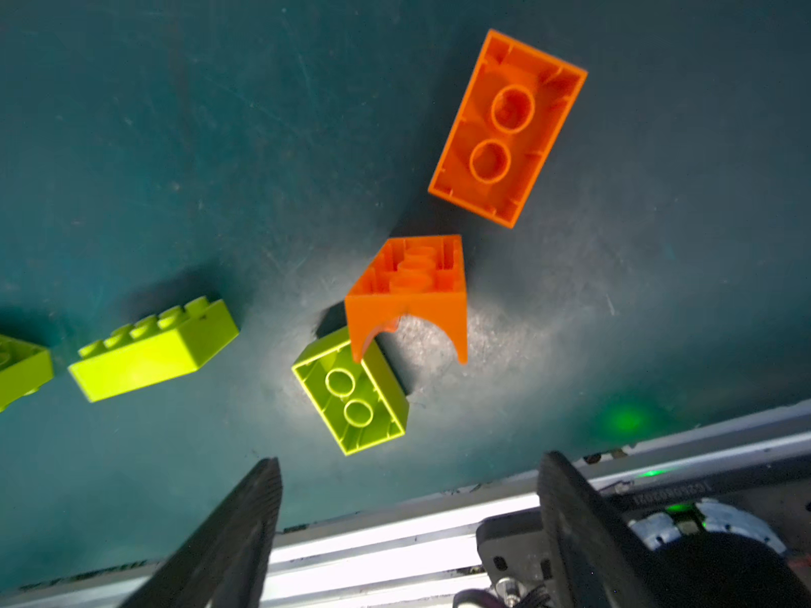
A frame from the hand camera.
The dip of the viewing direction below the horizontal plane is 67 deg.
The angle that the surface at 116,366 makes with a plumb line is 90 deg.
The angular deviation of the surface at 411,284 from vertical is 5 deg.
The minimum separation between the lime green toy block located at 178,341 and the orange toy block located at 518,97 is 11.2 centimetres.
